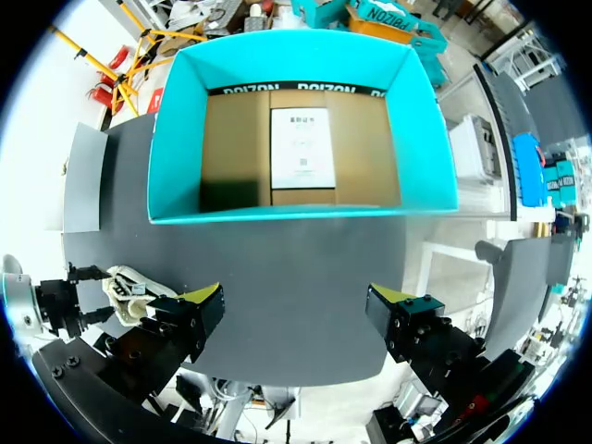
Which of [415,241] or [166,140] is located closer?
[166,140]

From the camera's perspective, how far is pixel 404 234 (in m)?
0.35

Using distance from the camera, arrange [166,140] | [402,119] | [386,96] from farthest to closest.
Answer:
1. [386,96]
2. [402,119]
3. [166,140]

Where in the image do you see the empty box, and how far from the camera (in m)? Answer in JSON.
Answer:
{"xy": [296, 138], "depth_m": 0.344}

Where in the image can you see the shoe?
(130, 287)

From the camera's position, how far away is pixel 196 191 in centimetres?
32.3

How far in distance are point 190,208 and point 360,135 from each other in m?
0.34

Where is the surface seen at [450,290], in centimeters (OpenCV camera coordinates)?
(45.1, 21.1, 41.2)

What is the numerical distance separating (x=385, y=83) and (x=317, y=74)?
13.9 cm

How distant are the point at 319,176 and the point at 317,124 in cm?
10.4

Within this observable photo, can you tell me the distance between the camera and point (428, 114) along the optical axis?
0.21 metres

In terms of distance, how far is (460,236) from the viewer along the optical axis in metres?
0.40

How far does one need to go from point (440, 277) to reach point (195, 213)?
0.59 meters

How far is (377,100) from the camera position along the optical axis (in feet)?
1.10

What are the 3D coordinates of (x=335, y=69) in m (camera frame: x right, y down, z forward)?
(0.072, -0.274, 0.278)

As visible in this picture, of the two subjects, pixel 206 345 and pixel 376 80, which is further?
pixel 206 345

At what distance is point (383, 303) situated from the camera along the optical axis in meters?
0.08

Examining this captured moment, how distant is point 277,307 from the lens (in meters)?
0.35

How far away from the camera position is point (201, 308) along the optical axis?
0.08 metres
